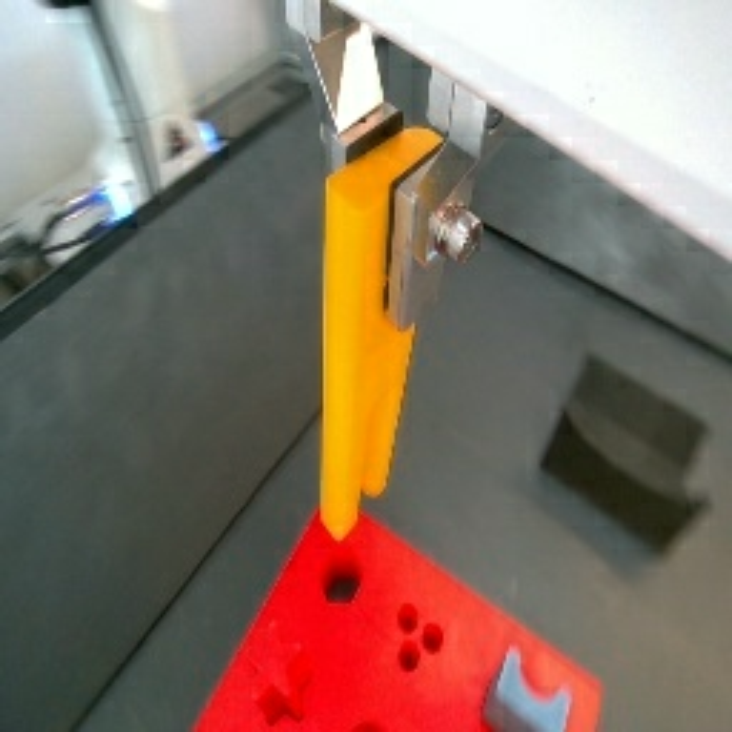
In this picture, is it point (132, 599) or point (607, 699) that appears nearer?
point (607, 699)

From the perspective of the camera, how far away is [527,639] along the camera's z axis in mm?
324

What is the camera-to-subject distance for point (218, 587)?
0.401 meters

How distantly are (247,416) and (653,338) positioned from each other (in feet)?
1.544

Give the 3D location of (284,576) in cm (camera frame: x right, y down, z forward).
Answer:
(-5.8, 12.3, 35.3)

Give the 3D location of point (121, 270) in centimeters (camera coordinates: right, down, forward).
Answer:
(-20.2, -6.3, 38.0)

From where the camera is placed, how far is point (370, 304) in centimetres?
14.5

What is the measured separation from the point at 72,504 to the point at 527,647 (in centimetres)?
35.7

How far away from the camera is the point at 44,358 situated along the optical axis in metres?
0.345

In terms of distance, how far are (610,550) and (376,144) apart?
39.4 cm

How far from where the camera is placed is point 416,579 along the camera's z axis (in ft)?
1.143

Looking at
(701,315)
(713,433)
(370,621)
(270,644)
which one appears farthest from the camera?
(701,315)

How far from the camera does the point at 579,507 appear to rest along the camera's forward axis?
16.78 inches

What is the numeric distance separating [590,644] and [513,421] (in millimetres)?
172

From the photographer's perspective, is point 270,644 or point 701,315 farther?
point 701,315

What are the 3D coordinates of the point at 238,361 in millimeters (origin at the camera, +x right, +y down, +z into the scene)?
(-115, -5, 436)

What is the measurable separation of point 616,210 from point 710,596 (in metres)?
0.342

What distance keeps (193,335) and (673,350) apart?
20.87 inches

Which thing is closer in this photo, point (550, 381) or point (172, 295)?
point (172, 295)

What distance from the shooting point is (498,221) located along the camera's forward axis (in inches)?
24.38

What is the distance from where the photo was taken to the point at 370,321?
0.150 metres

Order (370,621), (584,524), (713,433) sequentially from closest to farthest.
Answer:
(370,621), (584,524), (713,433)

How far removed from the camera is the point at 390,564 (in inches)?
13.96
